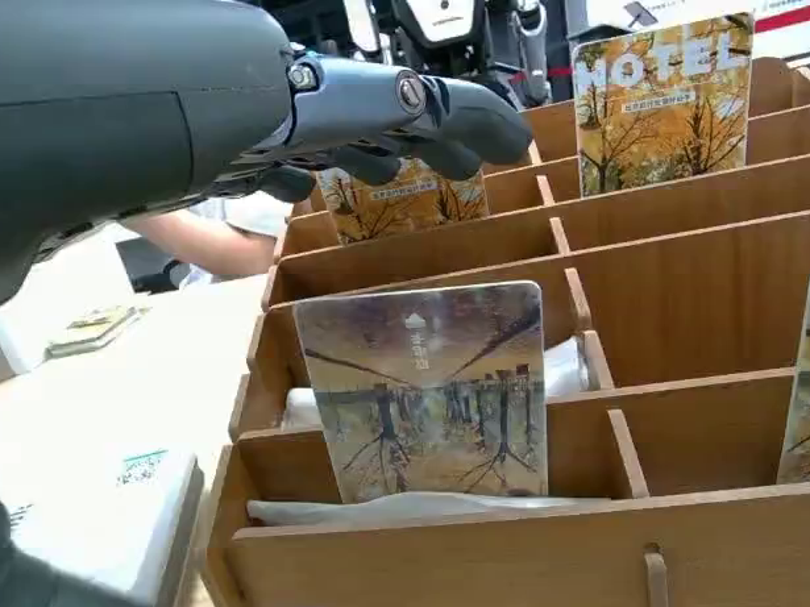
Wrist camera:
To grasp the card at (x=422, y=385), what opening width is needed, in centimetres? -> Approximately 5.0 cm.
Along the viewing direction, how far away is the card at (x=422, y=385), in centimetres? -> Approximately 12.1 cm.
